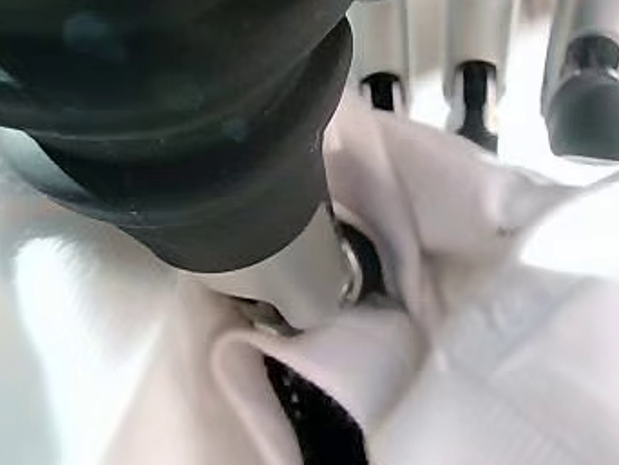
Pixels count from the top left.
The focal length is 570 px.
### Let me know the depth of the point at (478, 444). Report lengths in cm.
about 7.8 centimetres

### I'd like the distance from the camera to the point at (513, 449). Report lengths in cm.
about 7.7 centimetres

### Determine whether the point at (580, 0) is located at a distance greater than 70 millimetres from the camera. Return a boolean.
true

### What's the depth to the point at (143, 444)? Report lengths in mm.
about 92 millimetres

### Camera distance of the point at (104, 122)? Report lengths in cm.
about 5.2 centimetres

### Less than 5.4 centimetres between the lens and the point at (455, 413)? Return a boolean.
false

